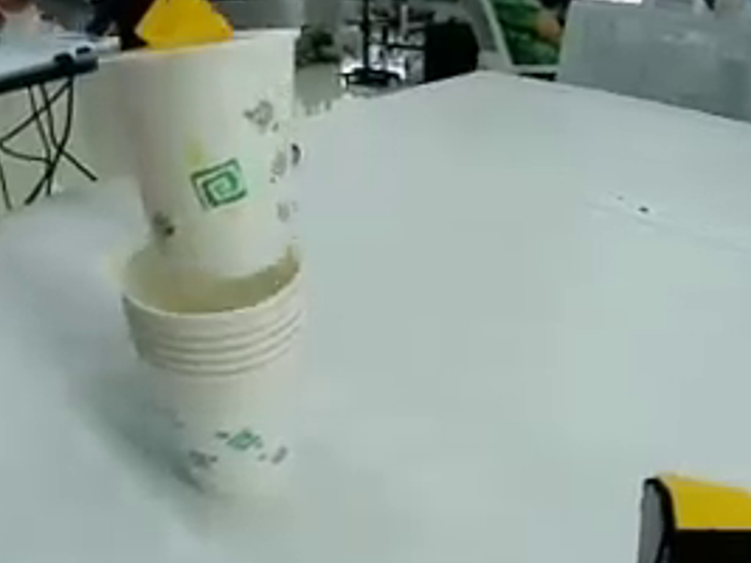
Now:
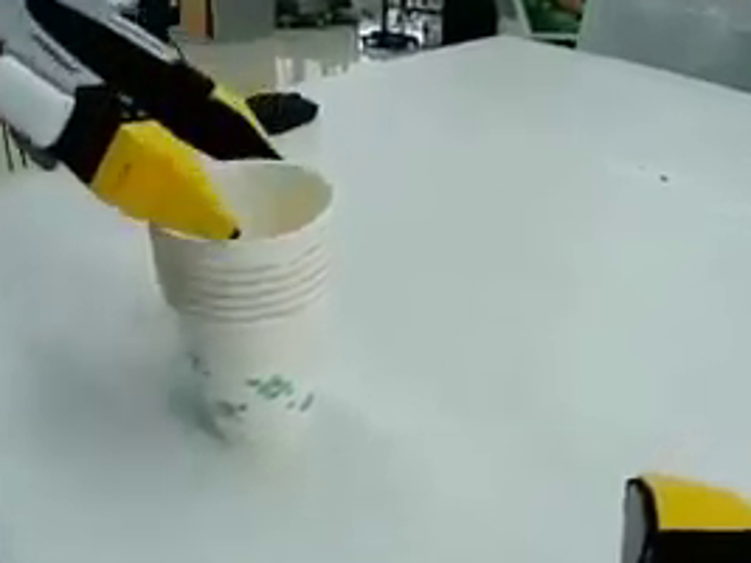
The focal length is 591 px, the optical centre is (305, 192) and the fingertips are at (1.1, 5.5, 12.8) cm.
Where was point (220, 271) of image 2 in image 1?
[191, 326]
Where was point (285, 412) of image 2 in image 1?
[256, 464]
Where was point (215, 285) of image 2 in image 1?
[185, 341]
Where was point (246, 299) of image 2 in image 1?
[216, 353]
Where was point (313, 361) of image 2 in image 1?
[291, 405]
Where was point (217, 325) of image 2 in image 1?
[189, 378]
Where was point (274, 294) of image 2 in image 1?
[245, 348]
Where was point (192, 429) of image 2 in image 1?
[168, 475]
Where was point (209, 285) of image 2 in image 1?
[180, 341]
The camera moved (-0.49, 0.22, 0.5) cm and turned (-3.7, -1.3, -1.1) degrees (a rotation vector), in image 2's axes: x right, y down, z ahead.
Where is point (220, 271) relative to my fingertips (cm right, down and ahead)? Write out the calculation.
Same point in image 1: (191, 326)
Lens distortion: too large to triangulate
Depth by eye ~ 19.4 cm
Right of the camera = (x - centre x) * depth / focal length = (220 - 305) * 19.4 / 591 = -2.8 cm
Down from the camera = (y - centre y) * depth / focal length = (271 - 192) * 19.4 / 591 = 2.6 cm
Offset = (right, down, depth) - fingertips = (-2.8, 2.6, 19.4) - (1.1, 5.5, 12.8) = (-3.9, -2.9, 6.6) cm
Is that point where the fingertips would close? no
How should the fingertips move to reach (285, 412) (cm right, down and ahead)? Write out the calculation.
Same point in image 1: (256, 464)
Lens distortion: too large to triangulate
Depth by eye ~ 23.8 cm
Right of the camera ~ -0.8 cm
Down from the camera ~ 9.3 cm
Offset = (right, down, depth) - fingertips = (-0.8, 9.3, 23.8) - (1.1, 5.5, 12.8) = (-1.9, 3.8, 11.0) cm
Is that point where the fingertips would close? no
